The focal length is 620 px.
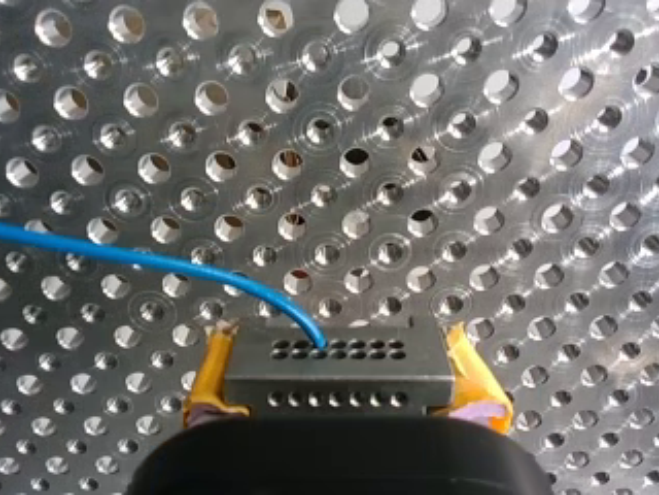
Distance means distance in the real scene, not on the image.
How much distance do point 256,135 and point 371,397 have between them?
97mm

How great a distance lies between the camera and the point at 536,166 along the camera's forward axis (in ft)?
0.60

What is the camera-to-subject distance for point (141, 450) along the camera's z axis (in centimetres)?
23.8

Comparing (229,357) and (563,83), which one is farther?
(563,83)

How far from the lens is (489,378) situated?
119 millimetres

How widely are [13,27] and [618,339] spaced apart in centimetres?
20.8

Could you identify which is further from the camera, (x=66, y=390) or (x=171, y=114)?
(x=66, y=390)

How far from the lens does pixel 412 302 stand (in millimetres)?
205

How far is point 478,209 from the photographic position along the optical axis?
0.19 meters

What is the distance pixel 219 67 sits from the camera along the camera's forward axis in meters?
0.17

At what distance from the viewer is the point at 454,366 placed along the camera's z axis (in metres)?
0.12

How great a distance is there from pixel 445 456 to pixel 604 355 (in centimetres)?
15.9

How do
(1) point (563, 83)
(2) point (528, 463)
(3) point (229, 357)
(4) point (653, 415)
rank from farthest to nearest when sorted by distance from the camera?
(4) point (653, 415) → (1) point (563, 83) → (3) point (229, 357) → (2) point (528, 463)

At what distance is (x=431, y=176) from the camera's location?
18.5 cm

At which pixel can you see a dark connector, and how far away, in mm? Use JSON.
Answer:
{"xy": [340, 372], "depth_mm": 111}

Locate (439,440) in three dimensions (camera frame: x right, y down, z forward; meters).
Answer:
(0.014, 0.024, 0.078)

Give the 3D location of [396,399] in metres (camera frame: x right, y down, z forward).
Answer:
(0.012, 0.027, 0.111)

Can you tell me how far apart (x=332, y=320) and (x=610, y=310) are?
3.60 inches
